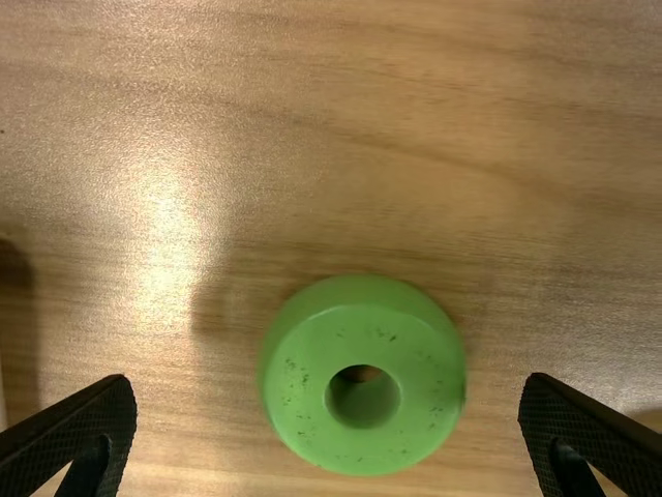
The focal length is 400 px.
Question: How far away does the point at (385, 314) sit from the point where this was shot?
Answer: 89 millimeters.

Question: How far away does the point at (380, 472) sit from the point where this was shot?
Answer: 100 millimeters.

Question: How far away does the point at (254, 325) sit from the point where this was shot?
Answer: 113 millimeters.

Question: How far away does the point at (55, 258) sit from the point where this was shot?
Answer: 111 millimeters.

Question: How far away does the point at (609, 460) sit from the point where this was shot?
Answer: 65 millimeters.

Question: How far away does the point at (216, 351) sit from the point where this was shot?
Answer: 116 millimeters.

